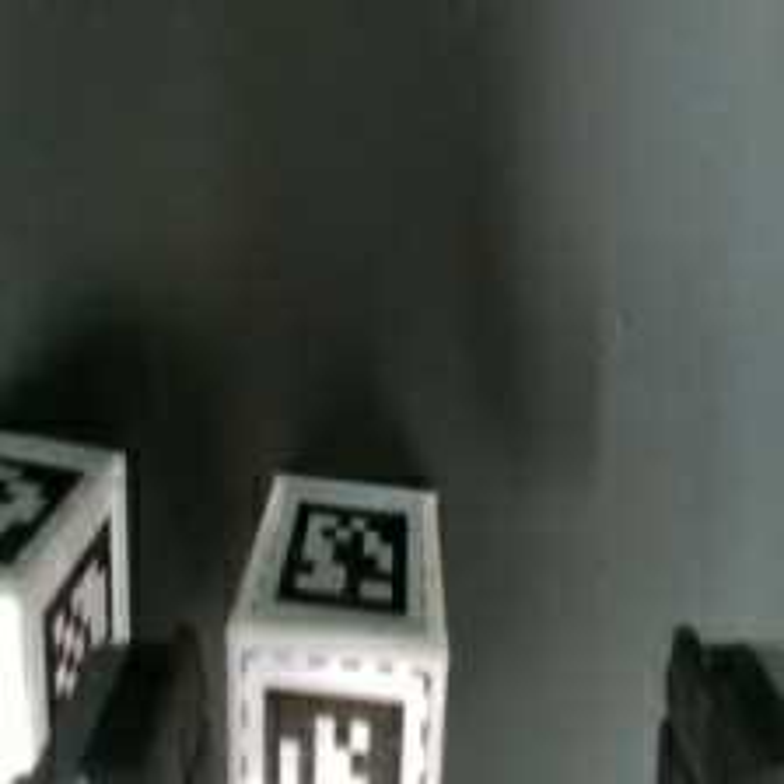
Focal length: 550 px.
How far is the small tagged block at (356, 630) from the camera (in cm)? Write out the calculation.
Real span ≈ 3.1 cm
Edge pixels: (229, 630), (446, 630)
Span in the image = 446 - 229 = 217 px
Distance = focal length × real span / span in the image = 550 × 3.1 / 217 = 7.9 cm
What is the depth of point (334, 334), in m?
0.102
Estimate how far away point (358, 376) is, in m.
0.103
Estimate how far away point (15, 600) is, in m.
0.076
